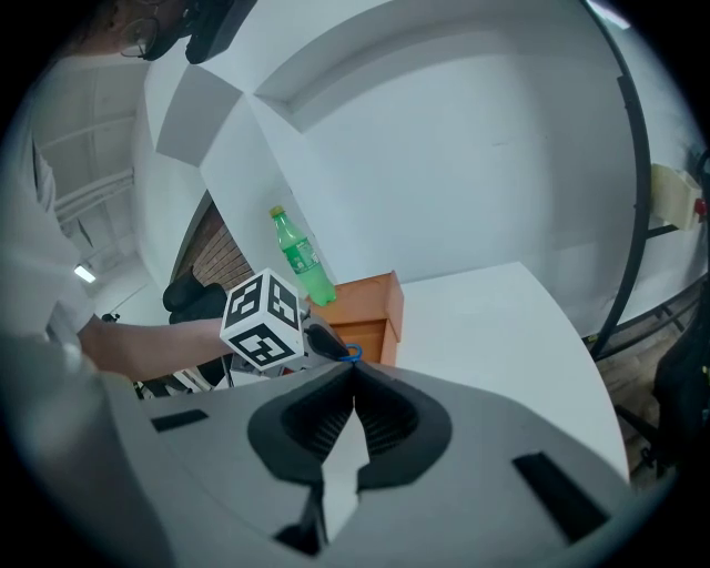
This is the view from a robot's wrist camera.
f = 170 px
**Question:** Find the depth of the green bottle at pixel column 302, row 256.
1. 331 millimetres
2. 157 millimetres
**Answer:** 1

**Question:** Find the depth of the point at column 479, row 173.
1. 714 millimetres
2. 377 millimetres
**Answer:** 2

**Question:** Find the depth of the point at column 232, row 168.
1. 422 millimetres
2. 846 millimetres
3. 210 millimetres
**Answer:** 1

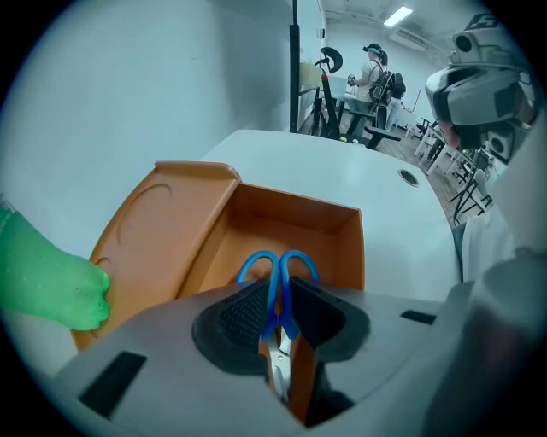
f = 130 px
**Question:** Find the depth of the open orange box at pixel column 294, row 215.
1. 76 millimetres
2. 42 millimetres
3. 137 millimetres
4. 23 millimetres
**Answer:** 3

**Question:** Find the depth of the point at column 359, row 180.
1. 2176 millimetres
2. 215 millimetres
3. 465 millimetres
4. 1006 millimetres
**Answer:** 2

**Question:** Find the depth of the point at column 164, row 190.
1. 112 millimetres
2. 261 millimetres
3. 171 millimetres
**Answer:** 1

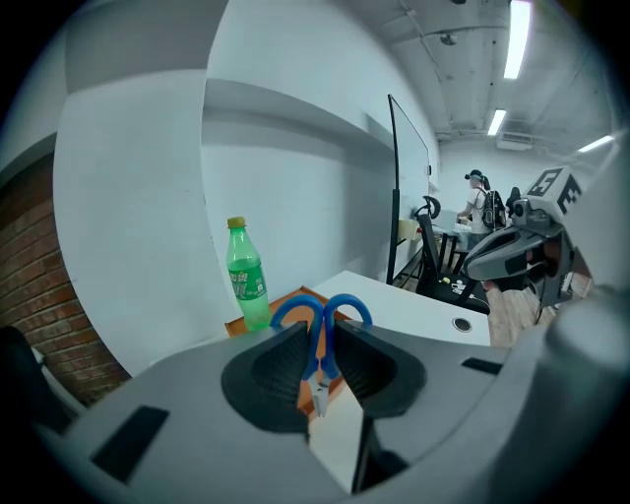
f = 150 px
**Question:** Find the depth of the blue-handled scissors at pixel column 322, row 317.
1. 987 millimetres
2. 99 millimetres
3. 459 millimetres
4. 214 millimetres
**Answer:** 2

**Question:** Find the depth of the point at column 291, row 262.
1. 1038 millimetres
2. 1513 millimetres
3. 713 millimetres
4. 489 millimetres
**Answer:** 3

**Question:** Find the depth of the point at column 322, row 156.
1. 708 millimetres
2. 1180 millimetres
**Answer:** 1

